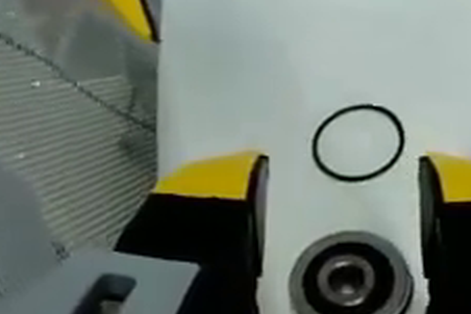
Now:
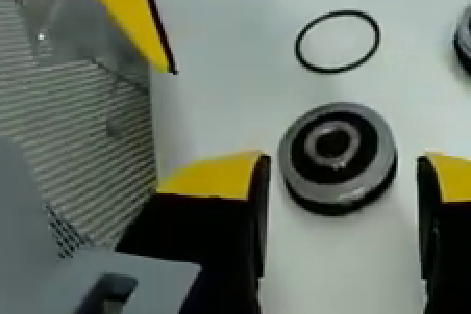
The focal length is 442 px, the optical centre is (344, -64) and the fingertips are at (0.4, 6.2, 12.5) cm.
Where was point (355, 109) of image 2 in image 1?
[369, 241]
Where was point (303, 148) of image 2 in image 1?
[315, 280]
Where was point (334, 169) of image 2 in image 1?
[349, 306]
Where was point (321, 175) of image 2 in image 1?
[336, 312]
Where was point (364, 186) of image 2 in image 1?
out of view
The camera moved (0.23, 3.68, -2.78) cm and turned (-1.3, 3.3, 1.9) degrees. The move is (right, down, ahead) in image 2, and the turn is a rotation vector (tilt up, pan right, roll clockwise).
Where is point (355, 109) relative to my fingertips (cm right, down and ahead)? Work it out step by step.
In image 1: (369, 241)
Lens distortion: too large to triangulate
Estimated depth ~ 15.6 cm
Right of the camera ~ 0.4 cm
Down from the camera ~ 6.4 cm
From the fingertips = (right, down, depth) - fingertips = (0.4, 6.4, 15.6) - (0.4, 6.2, 12.5) = (0.0, 0.2, 3.1) cm
Would the fingertips close on that exact spot? no
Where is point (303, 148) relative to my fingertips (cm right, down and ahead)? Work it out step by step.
In image 1: (315, 280)
Lens distortion: too large to triangulate
Estimated depth ~ 14.4 cm
Right of the camera ~ -1.5 cm
Down from the camera ~ 7.6 cm
From the fingertips = (right, down, depth) - fingertips = (-1.5, 7.6, 14.4) - (0.4, 6.2, 12.5) = (-1.9, 1.4, 1.9) cm
Would the fingertips close on that exact spot? no
